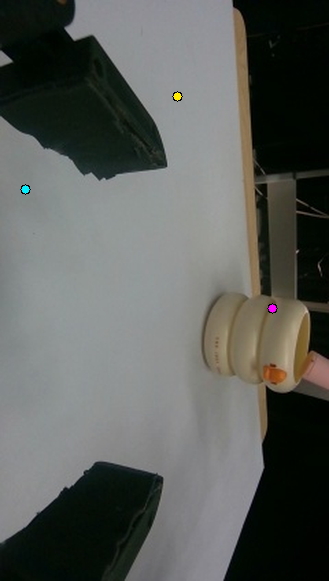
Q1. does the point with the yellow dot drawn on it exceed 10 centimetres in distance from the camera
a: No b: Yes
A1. b

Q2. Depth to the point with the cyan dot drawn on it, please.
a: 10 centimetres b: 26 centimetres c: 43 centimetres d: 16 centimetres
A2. d

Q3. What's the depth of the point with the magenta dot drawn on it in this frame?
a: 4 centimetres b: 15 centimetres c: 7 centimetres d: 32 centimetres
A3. d

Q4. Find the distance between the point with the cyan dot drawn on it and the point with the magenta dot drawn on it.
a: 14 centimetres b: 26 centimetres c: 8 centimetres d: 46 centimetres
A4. b

